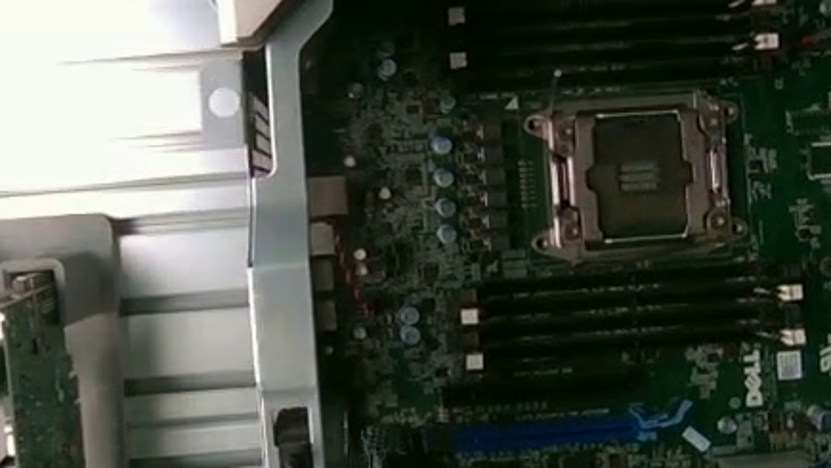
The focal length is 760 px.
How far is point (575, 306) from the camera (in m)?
0.35
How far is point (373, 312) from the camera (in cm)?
34.9
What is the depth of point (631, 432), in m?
0.35
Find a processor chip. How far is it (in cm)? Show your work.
Pixel: (635, 163)
Edge pixels: (549, 184), (727, 170)
Apparent span = sqrt((727 - 549)**2 + (184 - 170)**2) = 179 px
Real span ~ 8.4 cm
Distance from the camera = focal length * real span / apparent span = 760 * 8.4 / 179 = 35.7 cm
